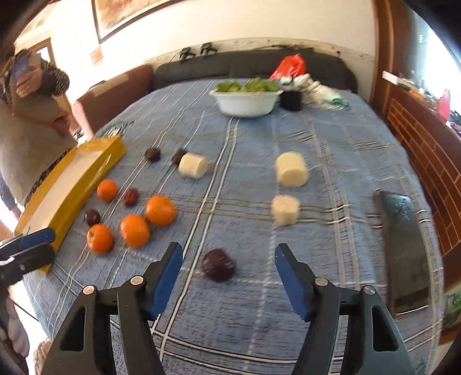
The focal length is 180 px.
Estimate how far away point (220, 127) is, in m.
0.316
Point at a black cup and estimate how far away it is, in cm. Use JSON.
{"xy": [291, 99], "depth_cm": 32.6}
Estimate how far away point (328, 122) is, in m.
0.293
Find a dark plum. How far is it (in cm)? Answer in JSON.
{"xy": [217, 265], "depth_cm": 13.4}
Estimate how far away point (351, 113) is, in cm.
31.6
